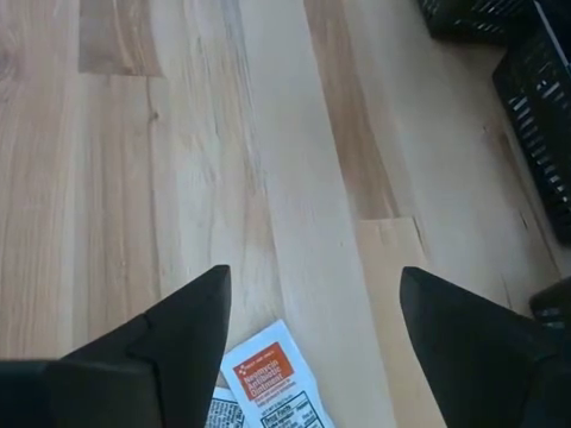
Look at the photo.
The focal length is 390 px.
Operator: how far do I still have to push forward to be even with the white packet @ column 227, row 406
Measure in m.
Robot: 0.020
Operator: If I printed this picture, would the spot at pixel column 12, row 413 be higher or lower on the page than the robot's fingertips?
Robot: Lower.
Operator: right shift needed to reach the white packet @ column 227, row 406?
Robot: No.
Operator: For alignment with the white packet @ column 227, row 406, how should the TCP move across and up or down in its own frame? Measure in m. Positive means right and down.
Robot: (-0.031, 0.069)
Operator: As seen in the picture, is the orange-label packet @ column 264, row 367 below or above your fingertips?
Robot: Below.
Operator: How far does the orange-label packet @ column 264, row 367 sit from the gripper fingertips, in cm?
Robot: 7.2
